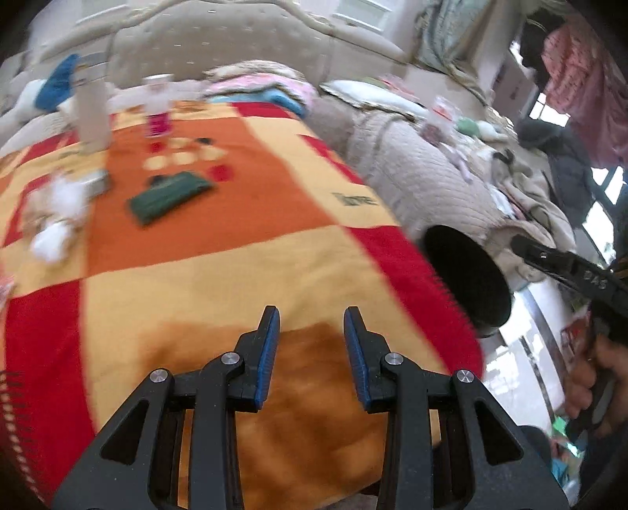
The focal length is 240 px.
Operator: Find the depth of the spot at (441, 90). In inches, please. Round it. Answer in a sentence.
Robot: The z-distance from the camera to the spot at (441, 90) is 50 in.
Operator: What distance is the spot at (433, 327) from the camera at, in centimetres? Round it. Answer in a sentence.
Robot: The spot at (433, 327) has a depth from the camera of 20 cm.
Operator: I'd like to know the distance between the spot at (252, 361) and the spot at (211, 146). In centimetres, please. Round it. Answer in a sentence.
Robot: The Euclidean distance from the spot at (252, 361) to the spot at (211, 146) measures 33 cm.
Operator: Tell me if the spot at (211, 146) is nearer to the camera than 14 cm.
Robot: no
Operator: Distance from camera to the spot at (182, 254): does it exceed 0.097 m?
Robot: yes
